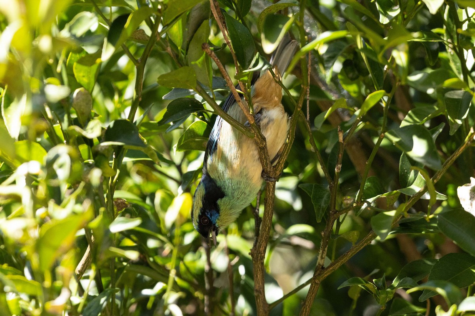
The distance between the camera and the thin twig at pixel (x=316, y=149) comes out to thirty-six centimetres.
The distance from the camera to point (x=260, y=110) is fifty-two centimetres.
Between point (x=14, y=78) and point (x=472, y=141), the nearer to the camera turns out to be point (x=14, y=78).
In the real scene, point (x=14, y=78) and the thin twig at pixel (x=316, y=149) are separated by sixteen centimetres, point to point.
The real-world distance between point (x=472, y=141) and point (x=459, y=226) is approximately four centimetres.
